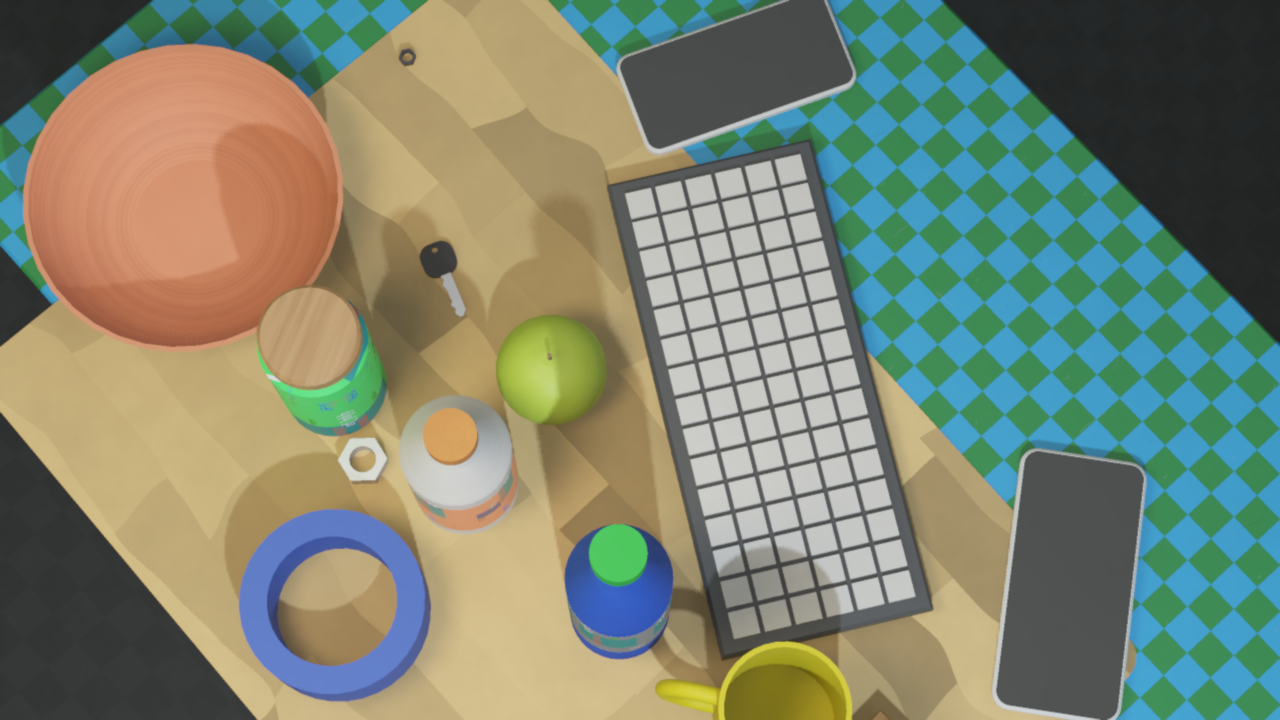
camera range to the phone at pixel (735, 73) (feet): 5
the keyboard at pixel (768, 400) span (feet): 1
